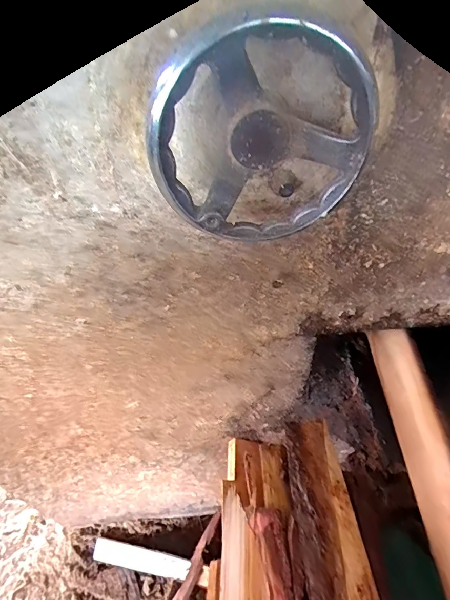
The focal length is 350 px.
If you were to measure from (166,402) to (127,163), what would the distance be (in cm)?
41.6

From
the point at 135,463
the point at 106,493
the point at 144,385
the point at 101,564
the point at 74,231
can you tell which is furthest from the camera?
the point at 101,564

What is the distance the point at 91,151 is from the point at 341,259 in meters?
0.281

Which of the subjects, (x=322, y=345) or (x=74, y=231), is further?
(x=322, y=345)

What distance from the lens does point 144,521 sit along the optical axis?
107.3cm

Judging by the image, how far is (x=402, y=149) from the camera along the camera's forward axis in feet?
1.044

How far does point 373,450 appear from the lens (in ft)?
1.677

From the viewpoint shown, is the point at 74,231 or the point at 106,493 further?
the point at 106,493

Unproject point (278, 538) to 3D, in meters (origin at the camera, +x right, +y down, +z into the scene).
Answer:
(0.055, 0.247, 0.365)

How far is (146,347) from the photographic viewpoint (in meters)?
0.499

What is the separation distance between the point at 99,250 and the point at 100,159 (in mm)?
99

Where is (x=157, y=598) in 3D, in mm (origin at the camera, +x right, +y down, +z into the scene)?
(-191, 846, 1002)

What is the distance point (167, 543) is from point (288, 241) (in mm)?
1093

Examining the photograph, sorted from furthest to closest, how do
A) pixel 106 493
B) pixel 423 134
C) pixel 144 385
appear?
pixel 106 493
pixel 144 385
pixel 423 134

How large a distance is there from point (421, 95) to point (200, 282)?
0.273m

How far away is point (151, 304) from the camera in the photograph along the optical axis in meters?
0.442

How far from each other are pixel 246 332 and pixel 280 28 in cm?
35.0

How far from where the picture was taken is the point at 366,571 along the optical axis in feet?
1.142

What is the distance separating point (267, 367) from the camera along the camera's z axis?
553mm

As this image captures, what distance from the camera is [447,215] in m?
0.372

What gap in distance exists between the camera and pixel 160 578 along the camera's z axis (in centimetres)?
102.7

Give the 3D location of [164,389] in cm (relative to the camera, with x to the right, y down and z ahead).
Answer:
(-9.9, 14.6, 57.7)

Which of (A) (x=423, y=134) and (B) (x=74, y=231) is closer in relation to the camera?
(A) (x=423, y=134)
